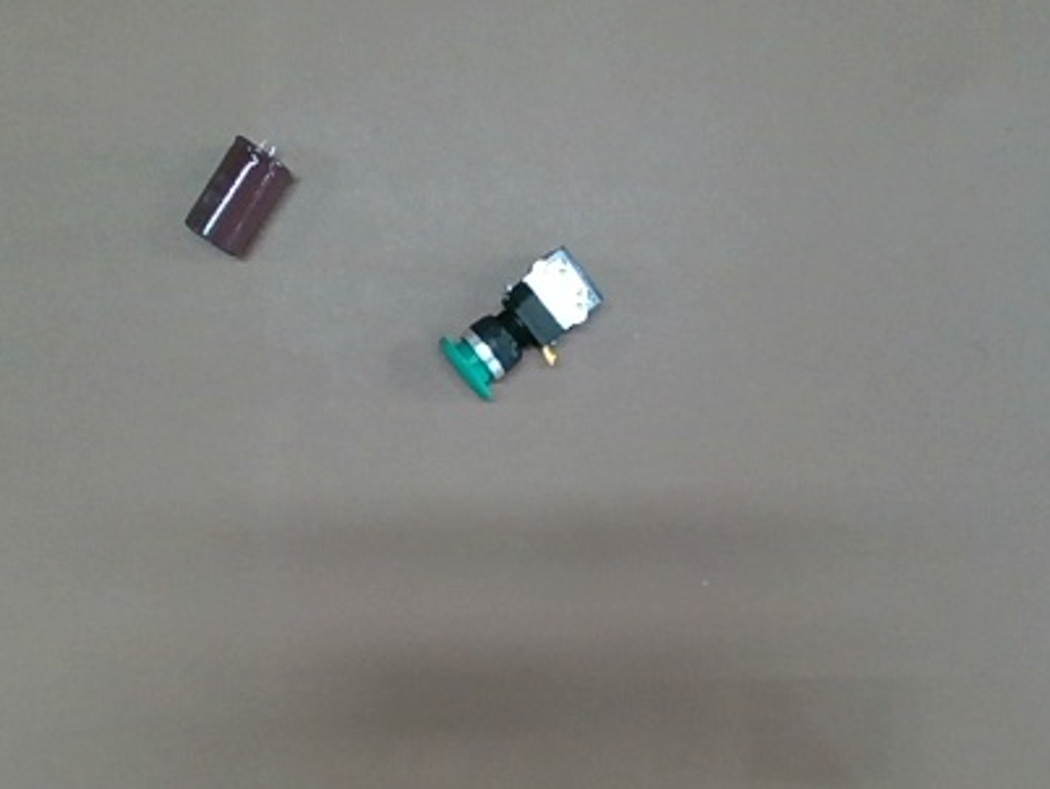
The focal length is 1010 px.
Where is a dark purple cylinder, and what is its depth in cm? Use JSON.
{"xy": [241, 194], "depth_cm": 48.8}
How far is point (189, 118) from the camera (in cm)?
50.4
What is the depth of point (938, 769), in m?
0.557
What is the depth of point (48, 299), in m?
0.518
